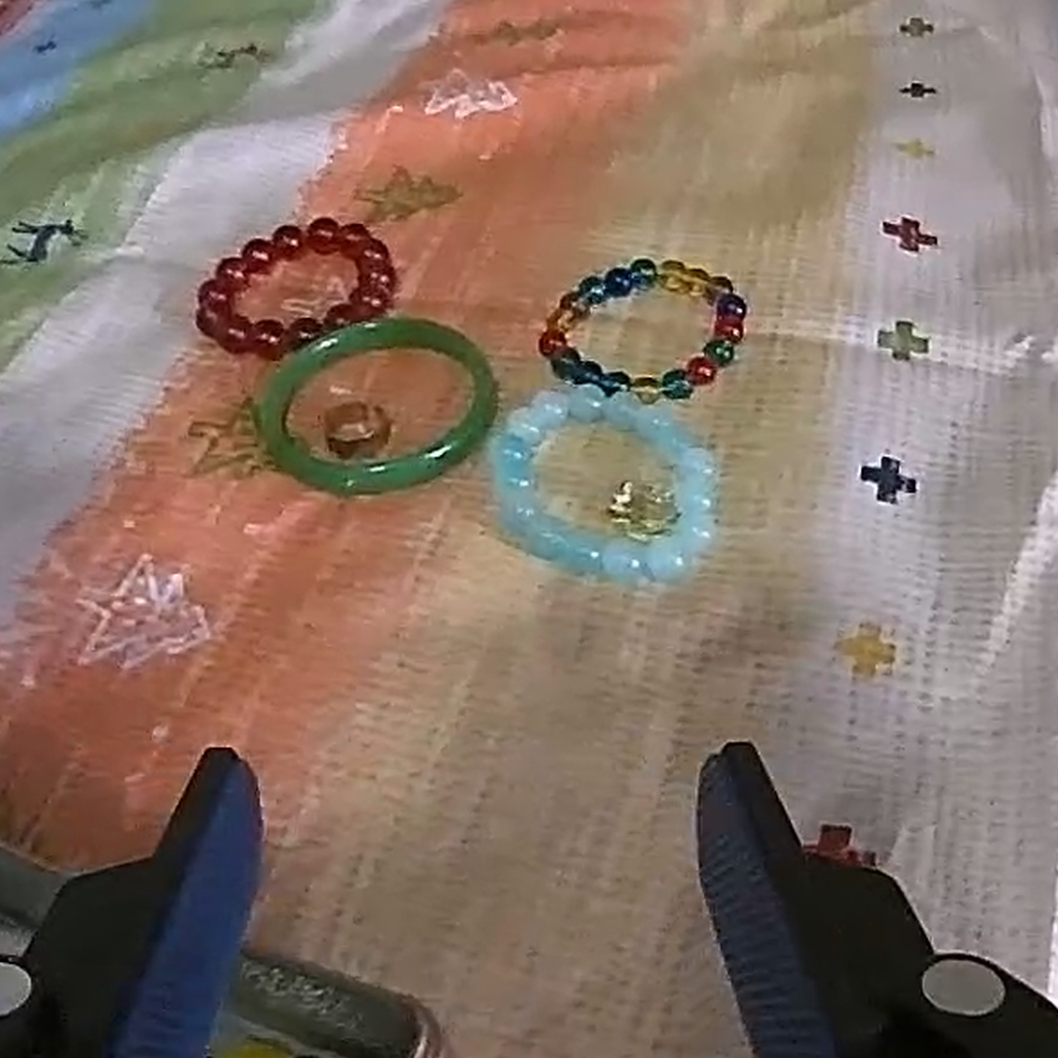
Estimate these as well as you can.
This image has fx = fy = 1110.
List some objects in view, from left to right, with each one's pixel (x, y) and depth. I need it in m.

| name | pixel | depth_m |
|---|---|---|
| red bead bracelet | [372, 293] | 0.379 |
| light blue bead bracelet | [661, 528] | 0.300 |

